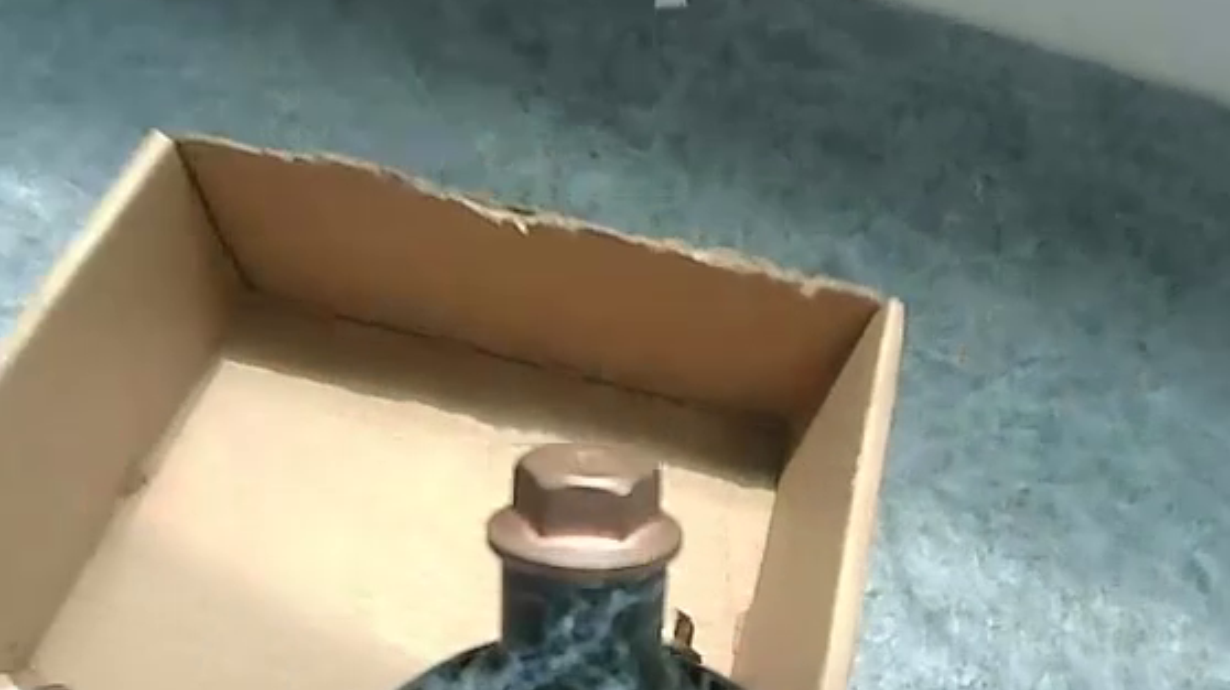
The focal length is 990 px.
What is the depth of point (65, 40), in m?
0.286
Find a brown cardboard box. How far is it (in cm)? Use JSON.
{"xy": [208, 490], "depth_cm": 21.4}
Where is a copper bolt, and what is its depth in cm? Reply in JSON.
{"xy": [585, 512], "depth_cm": 10.3}
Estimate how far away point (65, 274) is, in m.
0.179
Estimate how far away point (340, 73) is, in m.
0.286
